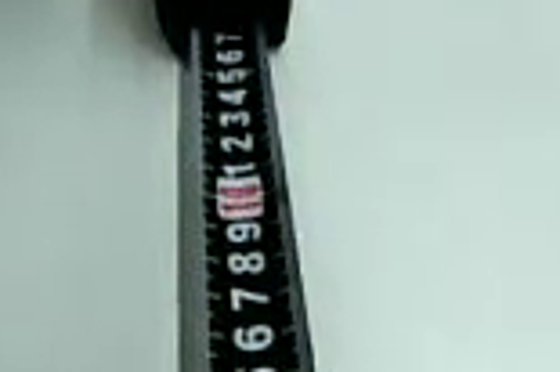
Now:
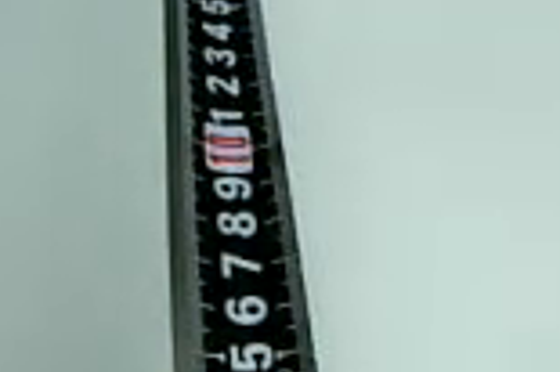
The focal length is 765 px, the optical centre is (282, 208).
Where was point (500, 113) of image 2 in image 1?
[559, 361]
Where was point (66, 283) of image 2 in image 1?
out of view
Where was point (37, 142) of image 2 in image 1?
out of view
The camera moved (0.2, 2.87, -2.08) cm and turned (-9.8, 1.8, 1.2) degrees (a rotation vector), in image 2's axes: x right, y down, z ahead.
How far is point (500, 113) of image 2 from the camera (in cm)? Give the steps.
Match in image 1: (559, 361)
Lens distortion: too large to triangulate
Depth ≈ 18.5 cm
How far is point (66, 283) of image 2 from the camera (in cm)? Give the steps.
Match in image 1: out of view, so can't triangulate
Depth ≈ 16.0 cm
